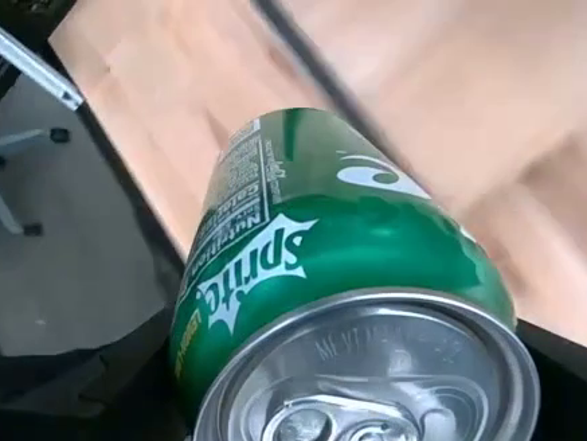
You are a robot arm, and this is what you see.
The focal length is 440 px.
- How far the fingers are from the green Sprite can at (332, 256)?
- About 48mm.
